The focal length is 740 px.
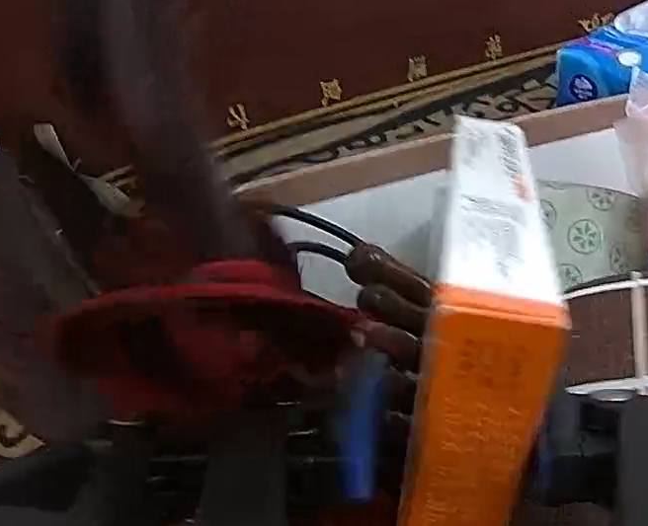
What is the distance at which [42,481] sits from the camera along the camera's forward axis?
0.286 ft

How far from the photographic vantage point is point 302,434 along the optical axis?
10.1 cm

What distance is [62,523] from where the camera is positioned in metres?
0.07

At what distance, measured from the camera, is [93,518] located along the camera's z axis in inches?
2.98

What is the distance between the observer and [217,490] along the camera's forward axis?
8.3 cm
